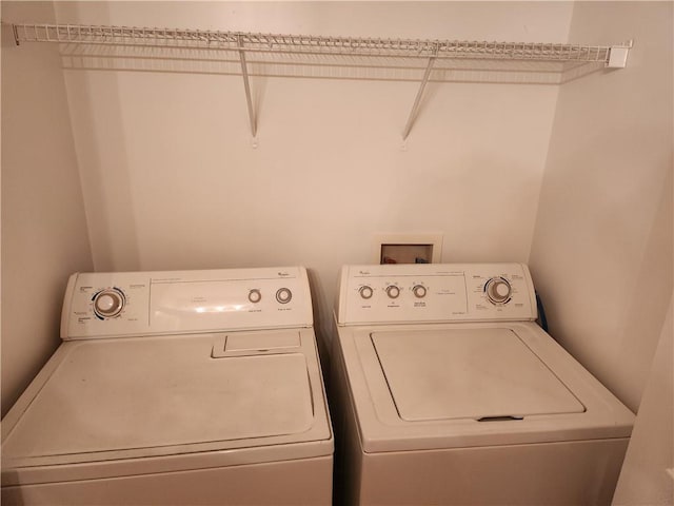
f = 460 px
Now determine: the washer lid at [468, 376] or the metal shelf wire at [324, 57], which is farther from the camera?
metal shelf wire
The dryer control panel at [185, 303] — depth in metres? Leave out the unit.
1.34
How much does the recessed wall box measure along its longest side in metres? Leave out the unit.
0.24
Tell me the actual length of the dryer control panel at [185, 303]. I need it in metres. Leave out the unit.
0.71
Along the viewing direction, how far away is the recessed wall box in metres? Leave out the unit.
1.64
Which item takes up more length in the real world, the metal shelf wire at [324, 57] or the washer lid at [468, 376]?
metal shelf wire
